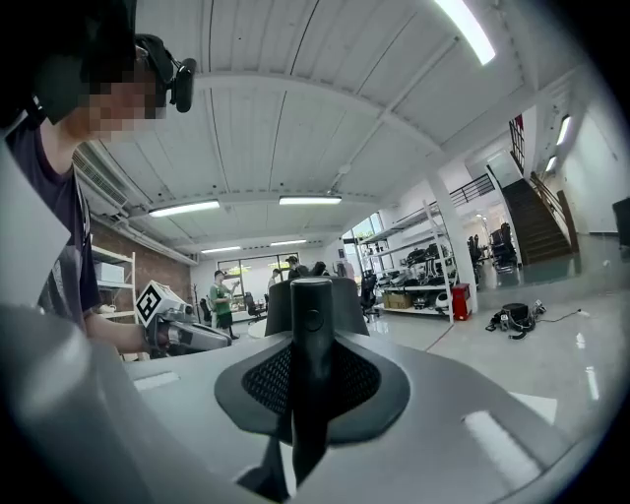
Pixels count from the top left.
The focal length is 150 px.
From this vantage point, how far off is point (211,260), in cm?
Approximately 466.9 centimeters
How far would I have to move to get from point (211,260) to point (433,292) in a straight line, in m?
Approximately 6.411 meters
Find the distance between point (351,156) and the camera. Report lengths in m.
Approximately 2.033 meters
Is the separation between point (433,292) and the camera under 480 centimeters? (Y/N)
Y
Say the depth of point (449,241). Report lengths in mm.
Approximately 2027 millimeters
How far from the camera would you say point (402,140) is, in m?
Approximately 1.746 meters
